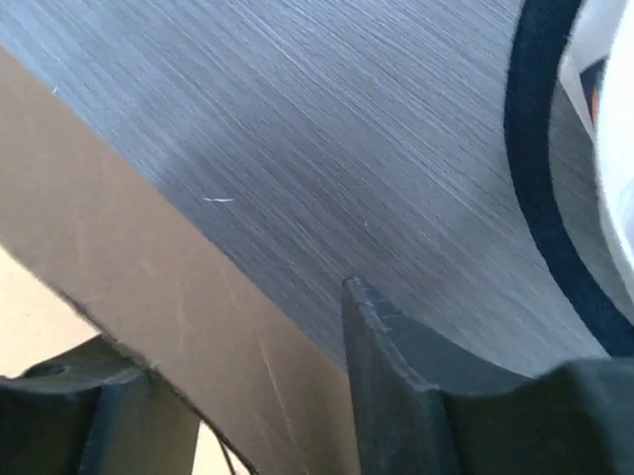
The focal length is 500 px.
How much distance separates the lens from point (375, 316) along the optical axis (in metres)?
0.107

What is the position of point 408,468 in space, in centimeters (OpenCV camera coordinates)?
(1.3, 3.4, 7.5)

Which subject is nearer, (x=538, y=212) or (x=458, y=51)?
(x=538, y=212)

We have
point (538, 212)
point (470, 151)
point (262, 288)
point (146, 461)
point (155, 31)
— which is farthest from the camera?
point (155, 31)

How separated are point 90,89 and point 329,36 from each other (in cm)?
20.6

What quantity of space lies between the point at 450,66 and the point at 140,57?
244 millimetres

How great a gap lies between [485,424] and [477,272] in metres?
0.293

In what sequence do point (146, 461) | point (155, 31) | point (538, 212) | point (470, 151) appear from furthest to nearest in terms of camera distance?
point (155, 31), point (470, 151), point (538, 212), point (146, 461)

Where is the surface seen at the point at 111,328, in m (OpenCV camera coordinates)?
(-0.037, 0.016, 0.088)

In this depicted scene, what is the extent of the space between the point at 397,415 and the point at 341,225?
272mm

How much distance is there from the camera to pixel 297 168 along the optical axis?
1.183 ft

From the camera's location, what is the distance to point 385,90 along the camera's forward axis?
1.148 feet

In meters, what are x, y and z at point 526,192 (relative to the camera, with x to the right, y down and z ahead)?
(0.082, -0.018, 0.200)

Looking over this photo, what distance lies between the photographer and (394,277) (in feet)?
1.120

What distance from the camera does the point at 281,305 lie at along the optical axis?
358 mm

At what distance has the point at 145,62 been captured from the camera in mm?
394

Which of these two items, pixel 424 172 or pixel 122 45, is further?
pixel 122 45

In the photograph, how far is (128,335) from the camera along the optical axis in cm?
8.9

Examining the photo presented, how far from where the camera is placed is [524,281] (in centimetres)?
32.4

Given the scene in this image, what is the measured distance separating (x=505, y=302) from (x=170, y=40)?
318 mm

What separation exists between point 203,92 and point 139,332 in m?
0.323

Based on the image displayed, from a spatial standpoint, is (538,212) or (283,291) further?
(283,291)

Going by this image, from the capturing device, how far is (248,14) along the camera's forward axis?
376mm
